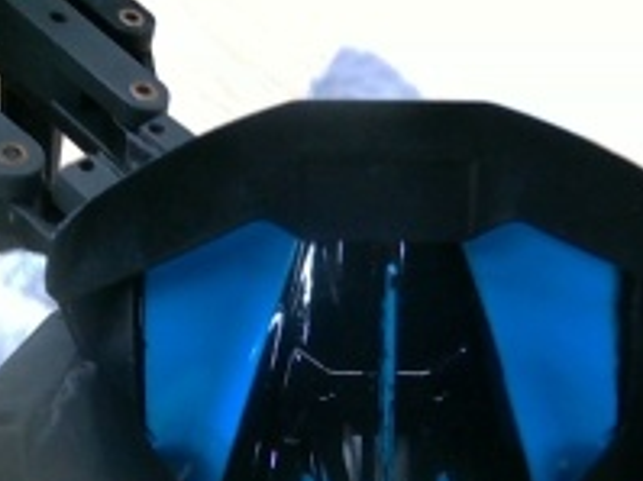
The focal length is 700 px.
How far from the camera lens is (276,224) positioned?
0.068 meters

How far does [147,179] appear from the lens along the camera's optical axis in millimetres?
67

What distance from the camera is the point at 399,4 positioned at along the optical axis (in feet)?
1.262

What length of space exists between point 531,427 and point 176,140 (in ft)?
0.291

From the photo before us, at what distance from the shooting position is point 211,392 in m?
0.071

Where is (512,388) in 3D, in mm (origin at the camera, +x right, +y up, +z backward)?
(20, -15, -72)

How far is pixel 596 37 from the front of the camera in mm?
329

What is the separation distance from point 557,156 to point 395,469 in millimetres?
37

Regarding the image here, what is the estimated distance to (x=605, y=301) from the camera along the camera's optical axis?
0.071 meters

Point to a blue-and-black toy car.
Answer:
(386, 395)

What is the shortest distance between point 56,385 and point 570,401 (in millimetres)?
52

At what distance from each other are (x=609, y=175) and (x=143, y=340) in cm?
4.7

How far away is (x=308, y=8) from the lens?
40.3 cm

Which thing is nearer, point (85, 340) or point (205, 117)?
point (85, 340)

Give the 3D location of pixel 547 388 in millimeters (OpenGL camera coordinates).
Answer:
(23, -15, -72)

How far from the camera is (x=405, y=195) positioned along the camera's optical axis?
6.6cm

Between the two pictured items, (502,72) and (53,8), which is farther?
(502,72)

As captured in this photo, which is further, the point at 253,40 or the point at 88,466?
the point at 253,40
